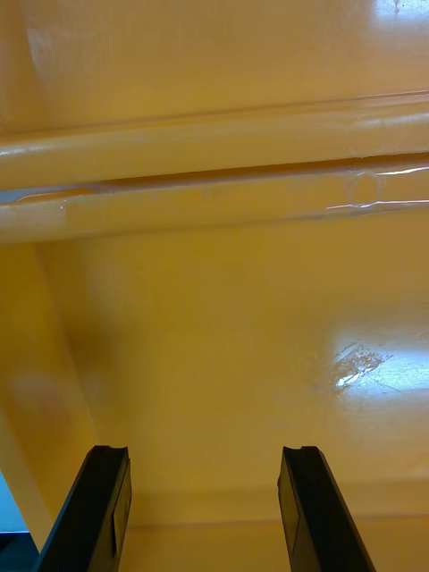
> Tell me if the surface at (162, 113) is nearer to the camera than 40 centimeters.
yes
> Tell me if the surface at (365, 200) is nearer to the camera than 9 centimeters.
no
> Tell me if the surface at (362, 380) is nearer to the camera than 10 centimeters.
no
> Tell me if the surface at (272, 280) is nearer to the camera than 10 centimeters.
no
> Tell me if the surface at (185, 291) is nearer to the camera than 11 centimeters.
no
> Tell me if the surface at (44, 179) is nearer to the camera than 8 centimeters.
no
